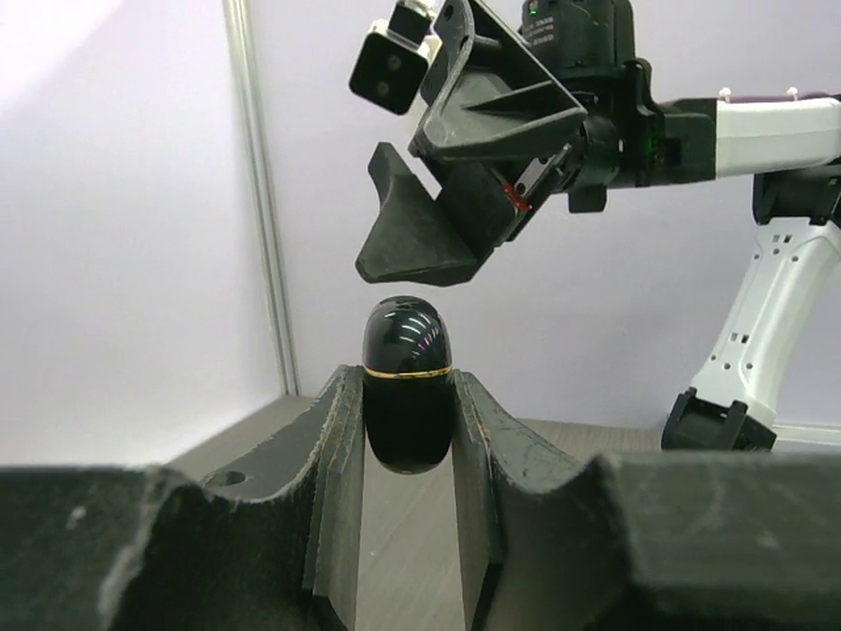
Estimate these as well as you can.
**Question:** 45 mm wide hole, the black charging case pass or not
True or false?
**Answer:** true

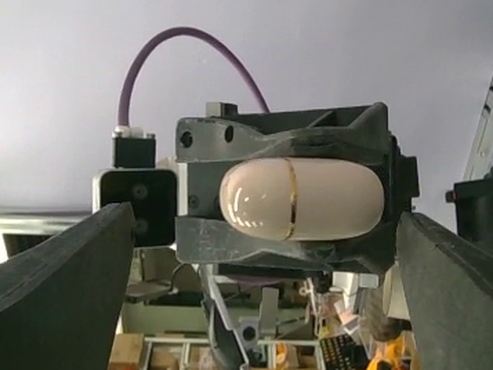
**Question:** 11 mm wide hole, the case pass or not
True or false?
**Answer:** false

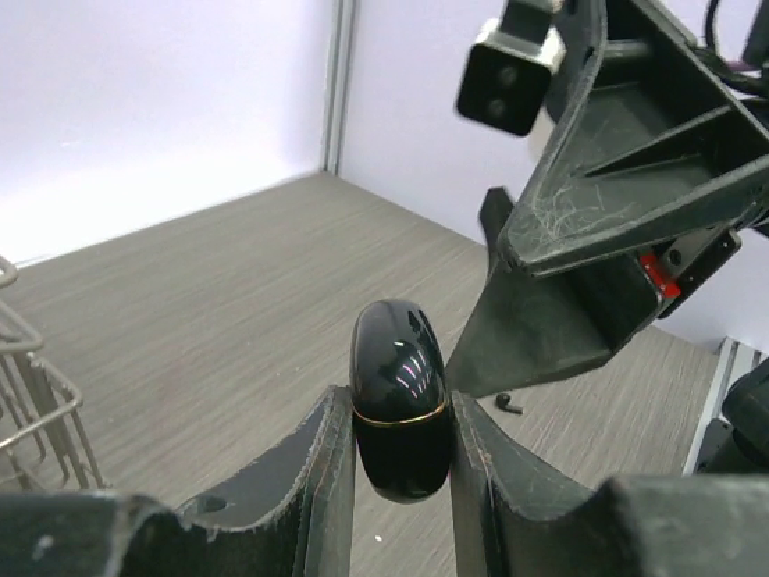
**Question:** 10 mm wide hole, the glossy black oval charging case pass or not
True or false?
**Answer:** false

